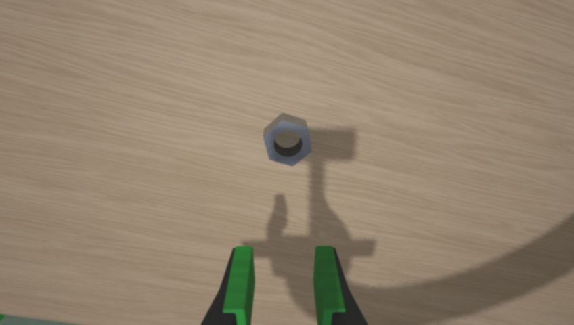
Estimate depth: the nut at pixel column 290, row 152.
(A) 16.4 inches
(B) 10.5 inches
(B) 10.5 inches
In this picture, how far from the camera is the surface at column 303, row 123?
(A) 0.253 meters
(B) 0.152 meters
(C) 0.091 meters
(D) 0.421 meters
(A) 0.253 meters
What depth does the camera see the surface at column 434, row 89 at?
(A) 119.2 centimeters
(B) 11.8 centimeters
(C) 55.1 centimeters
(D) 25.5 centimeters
(D) 25.5 centimeters
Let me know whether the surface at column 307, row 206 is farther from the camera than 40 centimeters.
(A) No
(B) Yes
(A) No
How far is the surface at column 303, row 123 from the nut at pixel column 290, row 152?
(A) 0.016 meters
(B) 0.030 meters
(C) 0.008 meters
(B) 0.030 meters
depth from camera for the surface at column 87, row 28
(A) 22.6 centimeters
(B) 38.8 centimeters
(A) 22.6 centimeters
